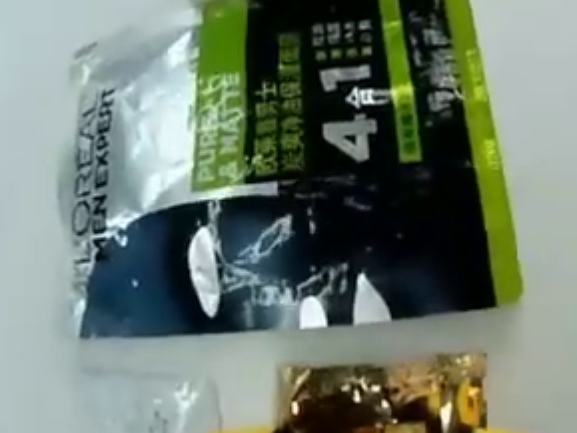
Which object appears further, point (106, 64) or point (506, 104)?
point (106, 64)

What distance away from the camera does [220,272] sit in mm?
128

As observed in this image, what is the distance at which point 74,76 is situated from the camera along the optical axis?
0.533ft

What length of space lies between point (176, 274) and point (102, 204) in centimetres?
4.1

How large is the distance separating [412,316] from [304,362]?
0.04 meters

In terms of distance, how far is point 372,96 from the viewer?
12.7 centimetres

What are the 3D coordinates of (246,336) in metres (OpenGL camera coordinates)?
(-0.014, -0.037, -0.130)

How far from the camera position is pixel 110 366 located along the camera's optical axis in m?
0.14

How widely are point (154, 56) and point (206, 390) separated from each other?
12.3cm

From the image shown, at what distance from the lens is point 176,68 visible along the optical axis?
0.489 feet

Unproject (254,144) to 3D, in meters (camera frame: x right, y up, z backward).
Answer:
(-0.011, 0.022, -0.132)

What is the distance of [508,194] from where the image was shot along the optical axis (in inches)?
4.69

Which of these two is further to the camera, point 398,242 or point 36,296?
point 36,296

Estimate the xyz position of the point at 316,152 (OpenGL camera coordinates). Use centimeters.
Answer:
(0.8, 1.9, -12.7)

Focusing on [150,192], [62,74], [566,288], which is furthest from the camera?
[62,74]

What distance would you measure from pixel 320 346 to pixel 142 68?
122 mm

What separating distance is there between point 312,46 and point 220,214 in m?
0.06

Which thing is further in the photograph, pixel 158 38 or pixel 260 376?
pixel 158 38

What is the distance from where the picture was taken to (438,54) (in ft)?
0.41

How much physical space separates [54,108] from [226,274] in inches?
4.46

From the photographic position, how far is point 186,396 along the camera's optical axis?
132 mm

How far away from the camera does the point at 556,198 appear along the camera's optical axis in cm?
11.5

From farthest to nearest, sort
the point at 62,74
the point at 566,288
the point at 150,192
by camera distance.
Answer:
the point at 62,74 > the point at 150,192 > the point at 566,288
